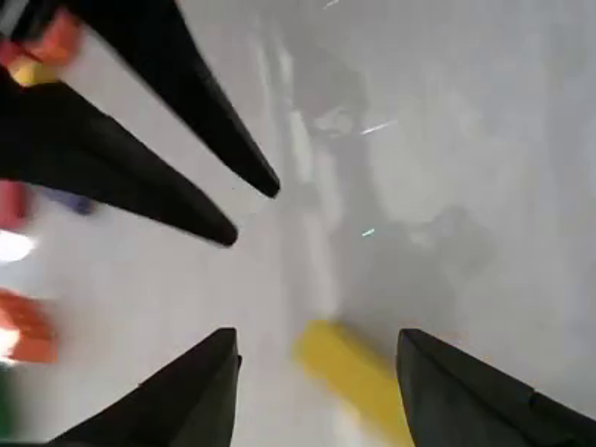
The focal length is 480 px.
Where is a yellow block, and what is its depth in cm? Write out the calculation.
Position in the image: (339, 361)
Endpoints: (352, 404), (386, 365)
Size in pixels = √((386 - 352)² + (404 - 365)²) = 52 px
Actual size ≈ 2.3 cm
Depth = focal length · actual size / size in pixels = 480 · 2.3 / 52 = 21.2 cm
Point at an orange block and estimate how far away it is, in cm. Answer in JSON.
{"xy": [11, 318], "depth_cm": 32.2}
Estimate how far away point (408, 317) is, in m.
0.218
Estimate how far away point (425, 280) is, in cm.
21.8
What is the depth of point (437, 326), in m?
0.211
